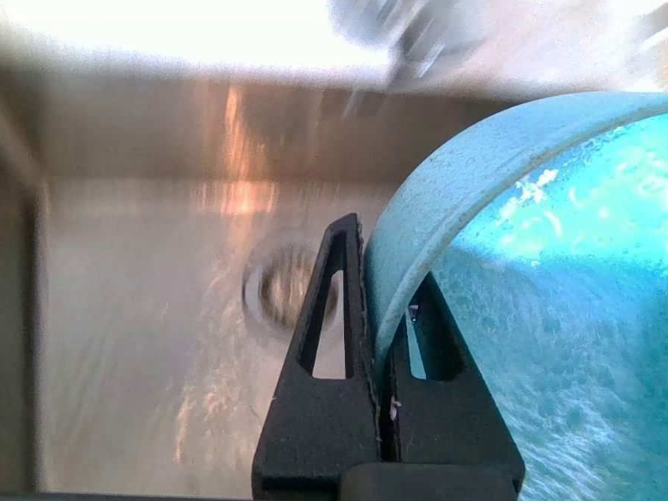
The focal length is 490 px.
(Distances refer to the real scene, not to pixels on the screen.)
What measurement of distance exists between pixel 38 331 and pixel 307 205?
270mm

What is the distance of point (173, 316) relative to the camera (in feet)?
1.462

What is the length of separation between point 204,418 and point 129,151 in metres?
0.240

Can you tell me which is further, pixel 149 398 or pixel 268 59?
pixel 149 398

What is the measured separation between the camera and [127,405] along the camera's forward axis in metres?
0.417

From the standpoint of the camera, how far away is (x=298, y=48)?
0.311 m

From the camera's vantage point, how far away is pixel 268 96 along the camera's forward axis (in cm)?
32.5

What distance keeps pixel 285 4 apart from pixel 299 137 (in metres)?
0.098

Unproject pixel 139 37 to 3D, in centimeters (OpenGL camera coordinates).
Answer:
(-11.2, 12.1, -27.4)

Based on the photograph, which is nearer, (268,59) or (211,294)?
(268,59)

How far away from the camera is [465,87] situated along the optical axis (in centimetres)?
35.9

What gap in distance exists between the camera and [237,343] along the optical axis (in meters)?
0.460

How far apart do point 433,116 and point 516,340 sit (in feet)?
0.817

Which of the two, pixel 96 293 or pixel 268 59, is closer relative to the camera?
pixel 268 59

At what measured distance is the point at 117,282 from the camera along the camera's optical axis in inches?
17.09

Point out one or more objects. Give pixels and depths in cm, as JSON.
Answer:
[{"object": "teal bowl", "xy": [600, 277], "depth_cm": 17.4}]

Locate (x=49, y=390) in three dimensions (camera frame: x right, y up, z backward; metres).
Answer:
(-0.240, -0.118, -0.399)

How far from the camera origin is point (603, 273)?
0.174 meters
